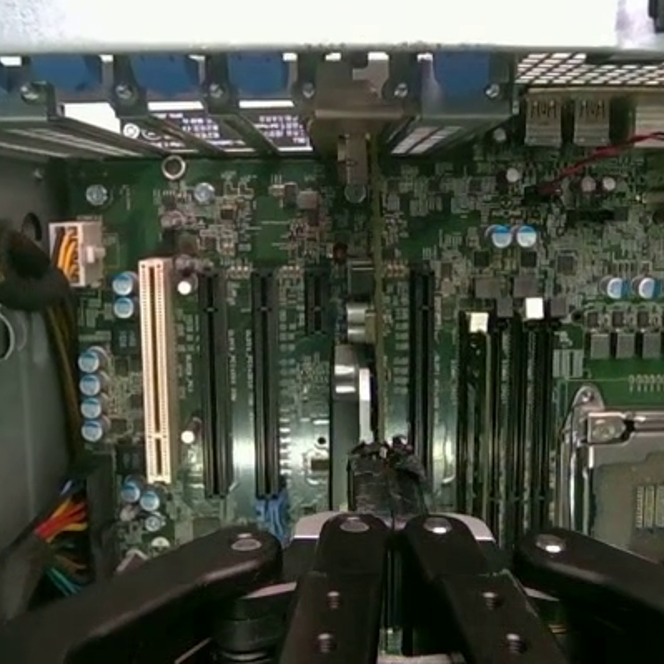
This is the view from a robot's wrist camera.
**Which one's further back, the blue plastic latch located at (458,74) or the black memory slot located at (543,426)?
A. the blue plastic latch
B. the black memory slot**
B

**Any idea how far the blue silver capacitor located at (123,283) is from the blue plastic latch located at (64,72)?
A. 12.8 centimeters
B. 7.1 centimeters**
A

